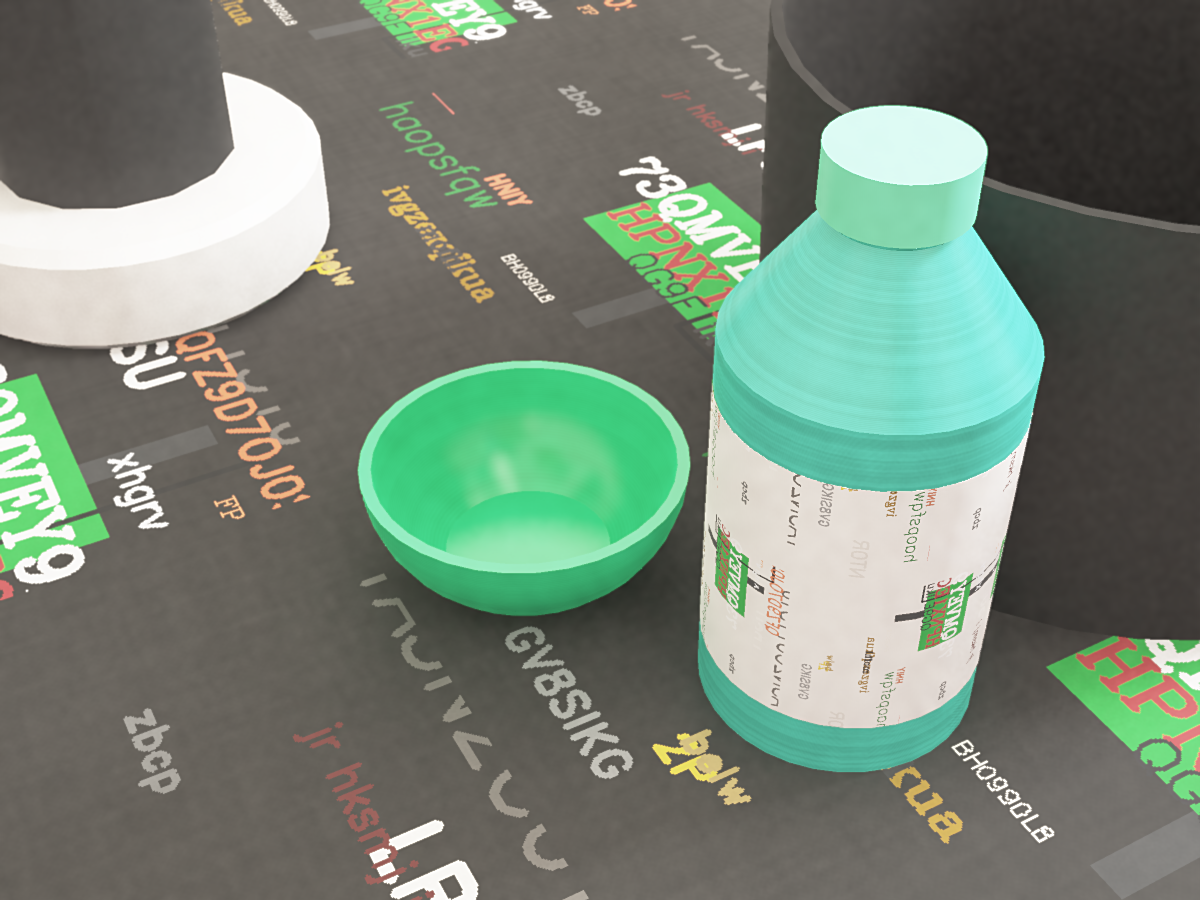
the point at <604, 861> or the bowl at <524, 484> nearer to camera
=> point at <604, 861>
What is the Euclidean distance between the bottle at <864, 455> and the bowl at <524, 484> (centimeters)?
=> 14.4
the bottle at <864, 455> further than 10 cm from cam
=> Yes
What's the straight distance from the point at <909, 95> over to the point at <604, 861> (centimeters)?
=> 26.7
please estimate depth for the point at <441, 256>
Answer in centimeters.
=> 51.7
